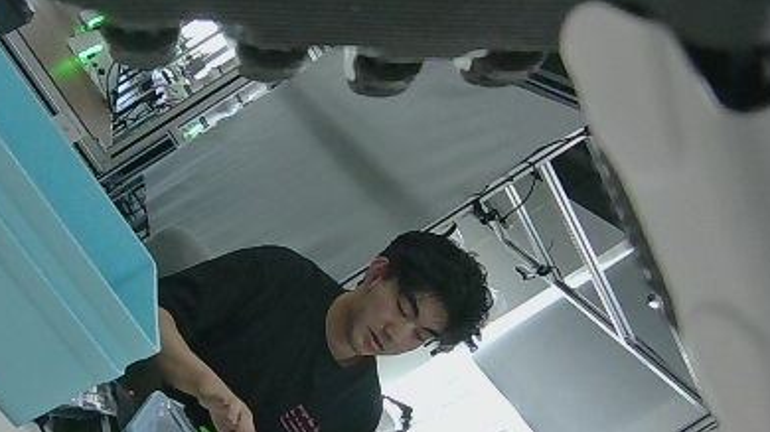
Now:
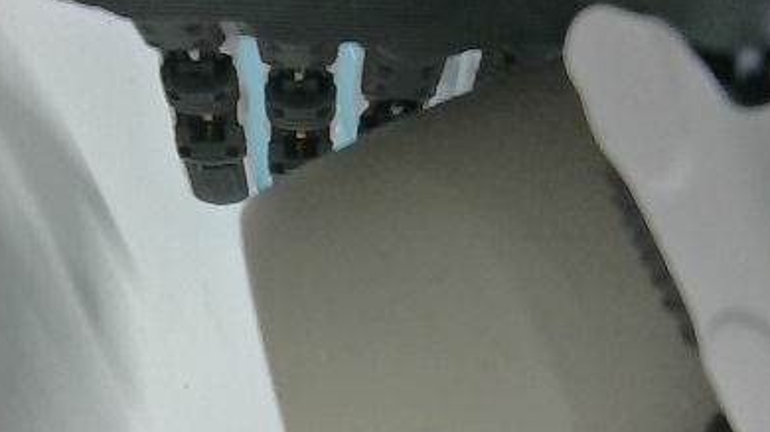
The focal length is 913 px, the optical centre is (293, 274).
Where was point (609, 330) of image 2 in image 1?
out of view
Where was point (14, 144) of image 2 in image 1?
out of view
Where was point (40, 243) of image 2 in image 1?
out of view
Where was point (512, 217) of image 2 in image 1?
out of view
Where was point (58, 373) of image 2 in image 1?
out of view
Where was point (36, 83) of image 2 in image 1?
out of view
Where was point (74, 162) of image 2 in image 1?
out of view
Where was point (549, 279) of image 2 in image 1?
out of view
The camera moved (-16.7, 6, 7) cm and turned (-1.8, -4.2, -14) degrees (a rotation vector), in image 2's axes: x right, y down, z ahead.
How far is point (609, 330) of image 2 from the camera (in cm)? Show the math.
In image 1: out of view, so can't triangulate
Depth ≈ 10.0 cm
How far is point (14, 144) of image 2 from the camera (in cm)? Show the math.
In image 1: out of view, so can't triangulate
Depth ≈ 21.8 cm
